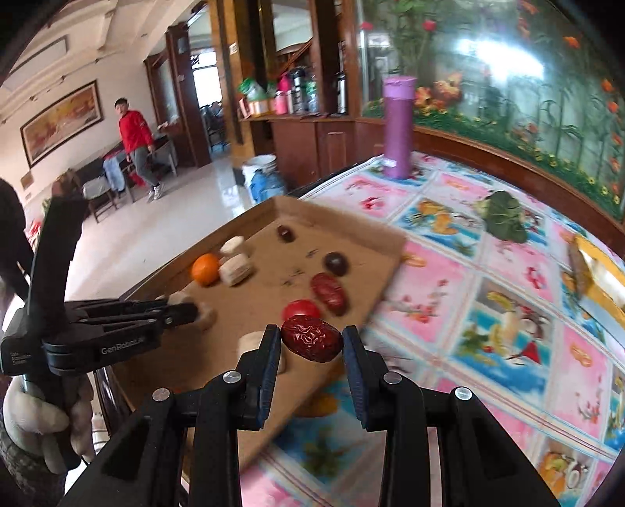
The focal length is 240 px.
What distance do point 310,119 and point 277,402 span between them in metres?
1.53

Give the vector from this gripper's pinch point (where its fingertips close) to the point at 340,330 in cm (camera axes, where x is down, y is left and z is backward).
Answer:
(1.9, -2.8, -8.4)

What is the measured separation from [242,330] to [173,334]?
0.263 ft

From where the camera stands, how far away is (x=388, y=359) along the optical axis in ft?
0.62

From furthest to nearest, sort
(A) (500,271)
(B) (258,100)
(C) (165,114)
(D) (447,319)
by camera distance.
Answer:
(C) (165,114)
(B) (258,100)
(A) (500,271)
(D) (447,319)

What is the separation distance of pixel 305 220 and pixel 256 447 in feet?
0.93

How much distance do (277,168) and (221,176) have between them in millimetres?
1284

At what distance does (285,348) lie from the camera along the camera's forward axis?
20.1cm

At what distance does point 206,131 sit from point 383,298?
3941 millimetres

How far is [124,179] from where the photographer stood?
95.78 inches

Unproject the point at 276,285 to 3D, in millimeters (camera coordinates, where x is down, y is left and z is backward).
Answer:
(17, 35, -258)

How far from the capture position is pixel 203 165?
329.2cm

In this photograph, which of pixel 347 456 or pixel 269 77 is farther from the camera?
pixel 269 77

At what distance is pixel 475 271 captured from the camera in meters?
0.25

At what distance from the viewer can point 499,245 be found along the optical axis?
284 millimetres

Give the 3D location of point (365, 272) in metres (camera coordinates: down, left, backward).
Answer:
(0.003, -0.063, -0.265)

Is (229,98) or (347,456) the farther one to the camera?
(229,98)

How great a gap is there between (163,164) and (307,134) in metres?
3.33

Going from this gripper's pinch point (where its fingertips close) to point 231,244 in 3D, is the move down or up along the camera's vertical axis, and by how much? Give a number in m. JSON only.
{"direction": "up", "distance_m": 0.067}

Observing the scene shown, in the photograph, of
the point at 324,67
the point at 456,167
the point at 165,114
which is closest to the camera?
the point at 456,167

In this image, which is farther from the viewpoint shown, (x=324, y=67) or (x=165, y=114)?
(x=165, y=114)

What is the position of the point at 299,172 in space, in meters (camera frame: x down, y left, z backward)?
(-0.703, 0.073, -1.644)

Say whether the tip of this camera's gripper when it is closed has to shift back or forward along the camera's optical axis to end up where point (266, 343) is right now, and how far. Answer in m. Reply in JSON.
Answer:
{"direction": "back", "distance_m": 0.027}

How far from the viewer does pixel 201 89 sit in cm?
316.3

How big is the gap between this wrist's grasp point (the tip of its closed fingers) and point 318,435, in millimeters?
90

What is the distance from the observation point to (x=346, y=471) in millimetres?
124

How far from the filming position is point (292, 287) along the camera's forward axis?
253 millimetres
